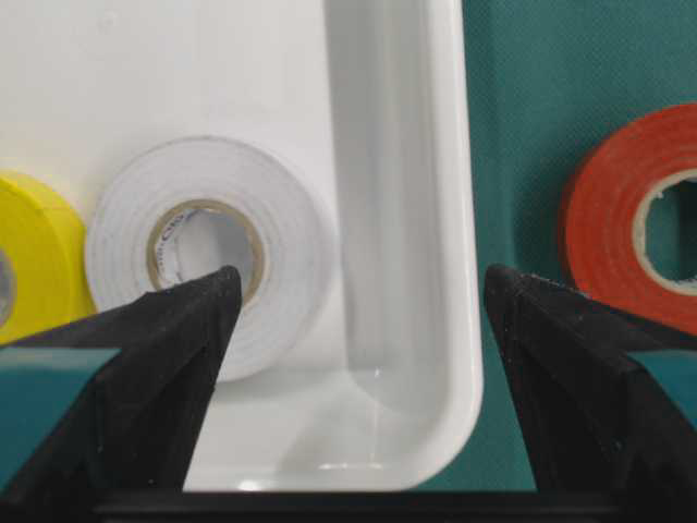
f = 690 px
Question: Which has the larger depth value, the spot at pixel (276, 410) or the spot at pixel (109, 425)?
Answer: the spot at pixel (276, 410)

Question: How much distance separates the camera from the white roll @ (212, 251) in centimeters? No need to be exact.
Answer: 23 centimetres

Question: What is the distance between the camera and the spot at pixel (60, 245) in centimeters? No need to be exact.
Answer: 21 centimetres

Question: Out of the spot at pixel (426, 32) and the spot at pixel (318, 330), which is closer in?
Answer: the spot at pixel (426, 32)

Question: distance camera the spot at pixel (347, 484)
Use centimeters. No need to be exact.
Answer: 19 centimetres

